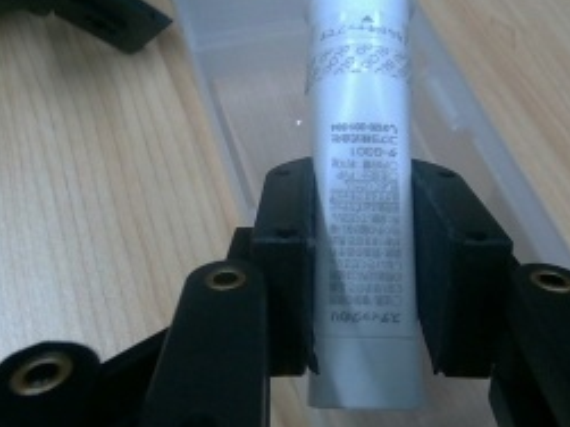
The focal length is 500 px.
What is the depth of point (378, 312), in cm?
8.8
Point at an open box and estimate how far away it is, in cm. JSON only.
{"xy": [250, 55], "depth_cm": 20.9}
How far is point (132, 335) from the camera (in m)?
0.162
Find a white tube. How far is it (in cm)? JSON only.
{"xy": [359, 148], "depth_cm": 9.7}
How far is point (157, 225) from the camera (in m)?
0.181
